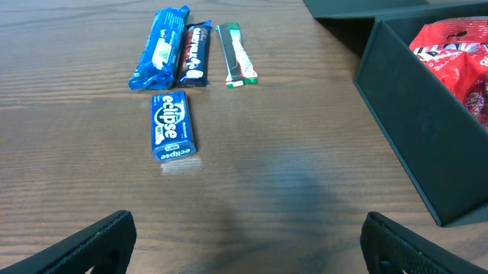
Relative to the gripper, the blue Eclipse pack at pixel 171,134 is on the left.
In the gripper's forward direction, the gap from the tips to the blue Eclipse pack at pixel 171,134 measures 0.144 meters.
